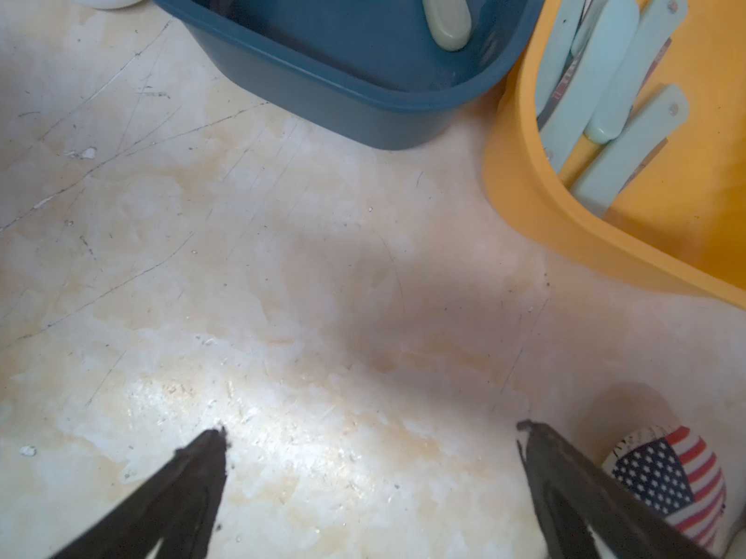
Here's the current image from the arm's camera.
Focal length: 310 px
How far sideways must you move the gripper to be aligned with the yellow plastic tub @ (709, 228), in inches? Right: 7.9 in
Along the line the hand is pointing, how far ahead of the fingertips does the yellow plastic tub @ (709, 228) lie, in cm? 11.8 cm
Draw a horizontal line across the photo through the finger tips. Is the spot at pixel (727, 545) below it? Yes
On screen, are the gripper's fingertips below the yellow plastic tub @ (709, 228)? Yes
